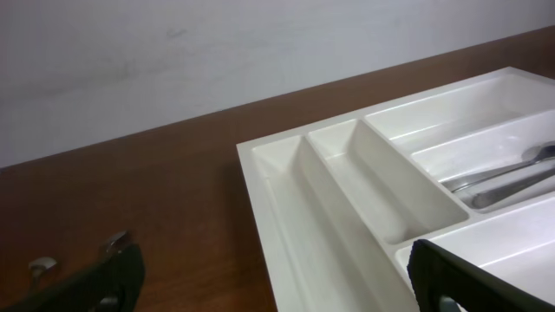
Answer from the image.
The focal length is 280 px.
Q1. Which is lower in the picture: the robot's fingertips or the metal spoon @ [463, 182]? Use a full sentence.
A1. The robot's fingertips are lower in the picture.

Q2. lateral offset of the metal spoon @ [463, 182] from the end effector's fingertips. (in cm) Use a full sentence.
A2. With respect to the gripper tips, the lateral displacement of the metal spoon @ [463, 182] is 21.0 centimeters right.

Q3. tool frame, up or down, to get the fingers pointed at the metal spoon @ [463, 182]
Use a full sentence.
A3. For pointing at the metal spoon @ [463, 182], the required vertical shift in the gripper's own frame is down.

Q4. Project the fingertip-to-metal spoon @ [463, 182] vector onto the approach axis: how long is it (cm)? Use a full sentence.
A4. The remaining forward travel before the fingers are even with the metal spoon @ [463, 182] is 20.2 centimeters.

